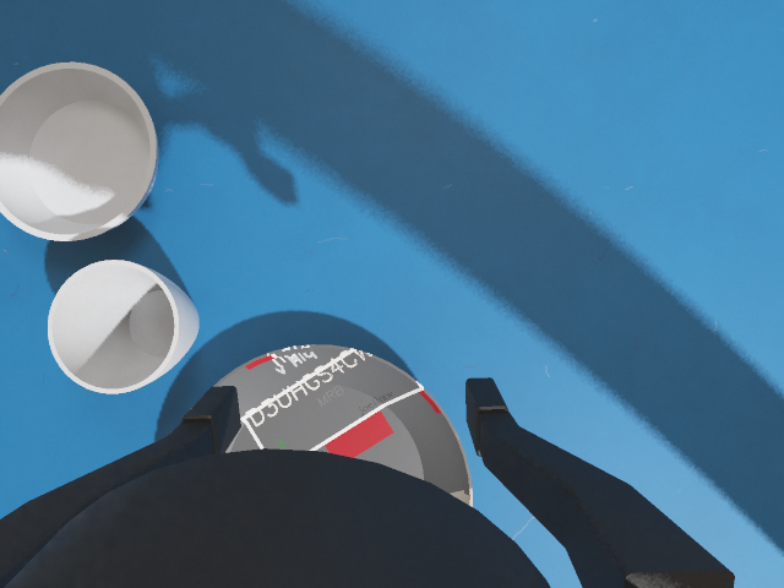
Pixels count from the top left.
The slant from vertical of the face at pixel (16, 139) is 29°.
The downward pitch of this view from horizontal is 88°.
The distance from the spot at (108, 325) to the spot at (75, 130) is 10.2 cm.
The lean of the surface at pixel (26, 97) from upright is 24°.
